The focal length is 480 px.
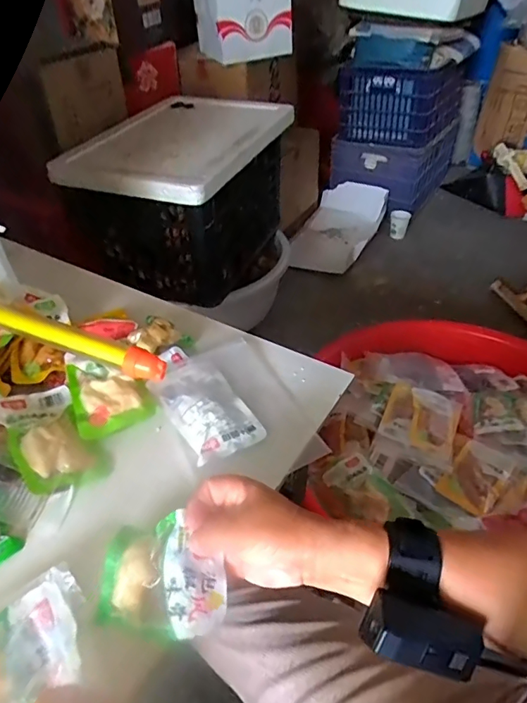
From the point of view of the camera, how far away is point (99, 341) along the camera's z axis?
0.503 m

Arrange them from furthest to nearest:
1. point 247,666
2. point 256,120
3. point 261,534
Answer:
point 256,120, point 247,666, point 261,534

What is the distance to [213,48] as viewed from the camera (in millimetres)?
1331

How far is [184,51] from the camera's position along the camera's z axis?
1.443 m

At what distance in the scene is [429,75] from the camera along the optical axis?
1.533m

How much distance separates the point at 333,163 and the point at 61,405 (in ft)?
5.018

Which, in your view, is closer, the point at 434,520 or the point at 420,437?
the point at 434,520

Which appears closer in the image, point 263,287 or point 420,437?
point 420,437

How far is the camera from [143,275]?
44.96 inches

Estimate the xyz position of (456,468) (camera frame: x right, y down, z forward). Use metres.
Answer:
(0.323, 0.195, 0.796)

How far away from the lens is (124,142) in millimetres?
1085

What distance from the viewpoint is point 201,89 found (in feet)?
4.486

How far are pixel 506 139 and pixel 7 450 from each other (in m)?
2.241

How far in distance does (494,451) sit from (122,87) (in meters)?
1.244

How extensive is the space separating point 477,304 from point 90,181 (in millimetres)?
1111

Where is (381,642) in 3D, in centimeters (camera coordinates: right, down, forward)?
(6.8, 16.8, 27.5)

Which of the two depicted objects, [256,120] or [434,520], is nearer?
[434,520]

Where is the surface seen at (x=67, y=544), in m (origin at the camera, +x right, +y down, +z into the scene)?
(-0.177, 0.173, 0.428)

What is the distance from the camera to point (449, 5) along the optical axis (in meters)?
1.347

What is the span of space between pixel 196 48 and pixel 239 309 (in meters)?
0.825

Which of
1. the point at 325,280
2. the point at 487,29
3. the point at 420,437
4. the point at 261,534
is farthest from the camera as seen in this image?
the point at 487,29

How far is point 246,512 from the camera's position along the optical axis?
33.9 centimetres

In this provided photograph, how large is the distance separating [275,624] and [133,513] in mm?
167
